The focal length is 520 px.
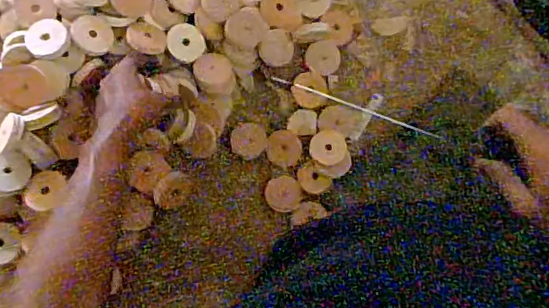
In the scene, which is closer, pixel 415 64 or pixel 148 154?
pixel 148 154

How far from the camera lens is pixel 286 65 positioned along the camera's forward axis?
740 millimetres

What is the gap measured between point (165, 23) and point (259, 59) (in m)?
0.137

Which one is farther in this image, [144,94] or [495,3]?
[495,3]

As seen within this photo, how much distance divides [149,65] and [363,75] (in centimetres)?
30.8

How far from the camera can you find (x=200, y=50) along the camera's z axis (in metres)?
0.712

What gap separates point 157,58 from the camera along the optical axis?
69.1cm

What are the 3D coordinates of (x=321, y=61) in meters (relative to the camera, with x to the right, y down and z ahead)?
(0.067, -0.134, 0.754)

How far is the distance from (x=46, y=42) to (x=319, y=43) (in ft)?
1.188

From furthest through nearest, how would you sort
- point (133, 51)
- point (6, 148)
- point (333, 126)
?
point (333, 126) → point (133, 51) → point (6, 148)

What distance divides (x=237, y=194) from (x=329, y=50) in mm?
247

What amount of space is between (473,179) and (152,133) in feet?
1.501

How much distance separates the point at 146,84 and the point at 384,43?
35.3 centimetres

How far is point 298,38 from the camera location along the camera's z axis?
743 millimetres

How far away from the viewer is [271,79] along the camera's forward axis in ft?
2.416

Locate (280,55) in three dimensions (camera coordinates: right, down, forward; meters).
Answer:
(0.009, -0.139, 0.737)

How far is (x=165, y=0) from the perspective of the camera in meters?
0.703

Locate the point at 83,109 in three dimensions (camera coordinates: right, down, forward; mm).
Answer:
(-239, -56, 654)

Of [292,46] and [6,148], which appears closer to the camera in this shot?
[6,148]

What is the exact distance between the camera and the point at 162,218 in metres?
0.693

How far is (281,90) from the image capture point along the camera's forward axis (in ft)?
2.430

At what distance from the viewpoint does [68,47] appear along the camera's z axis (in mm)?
648

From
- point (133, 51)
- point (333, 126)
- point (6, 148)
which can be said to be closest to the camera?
point (6, 148)
